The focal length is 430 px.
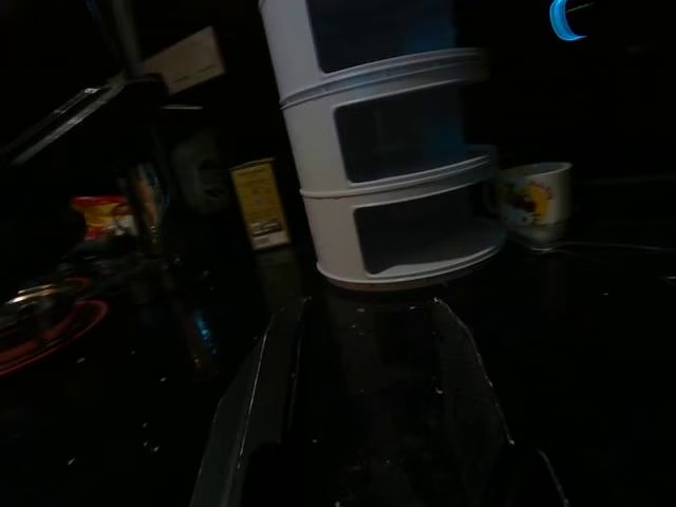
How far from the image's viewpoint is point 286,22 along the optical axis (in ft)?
1.334

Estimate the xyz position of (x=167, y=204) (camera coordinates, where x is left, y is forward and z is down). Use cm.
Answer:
(25.1, 63.5, -6.3)

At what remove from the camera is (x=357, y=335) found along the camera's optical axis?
37.6 cm

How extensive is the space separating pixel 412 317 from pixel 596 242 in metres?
0.227

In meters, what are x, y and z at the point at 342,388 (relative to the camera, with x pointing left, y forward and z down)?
(-0.005, 0.304, 0.101)

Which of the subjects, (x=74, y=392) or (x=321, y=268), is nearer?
(x=74, y=392)

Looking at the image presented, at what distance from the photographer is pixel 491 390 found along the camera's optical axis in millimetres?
73

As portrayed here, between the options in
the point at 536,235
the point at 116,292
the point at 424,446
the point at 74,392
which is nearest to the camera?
the point at 424,446

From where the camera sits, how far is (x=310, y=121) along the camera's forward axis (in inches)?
16.90

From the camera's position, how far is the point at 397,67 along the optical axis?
0.385m

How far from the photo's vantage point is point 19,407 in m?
0.382

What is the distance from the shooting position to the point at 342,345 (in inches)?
14.39

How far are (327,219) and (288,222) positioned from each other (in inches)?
11.10

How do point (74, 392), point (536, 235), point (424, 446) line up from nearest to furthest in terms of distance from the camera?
point (424, 446), point (74, 392), point (536, 235)

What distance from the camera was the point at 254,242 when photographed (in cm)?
73.0

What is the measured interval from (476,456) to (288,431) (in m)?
0.031

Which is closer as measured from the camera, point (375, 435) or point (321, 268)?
point (375, 435)

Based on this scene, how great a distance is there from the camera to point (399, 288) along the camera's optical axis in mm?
451

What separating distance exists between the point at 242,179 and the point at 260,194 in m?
0.038

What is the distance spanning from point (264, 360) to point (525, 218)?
1.534 ft

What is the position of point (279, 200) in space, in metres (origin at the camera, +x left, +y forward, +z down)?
(0.095, 0.711, -0.078)

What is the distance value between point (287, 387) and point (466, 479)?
0.105ft

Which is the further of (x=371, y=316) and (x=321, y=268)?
(x=321, y=268)
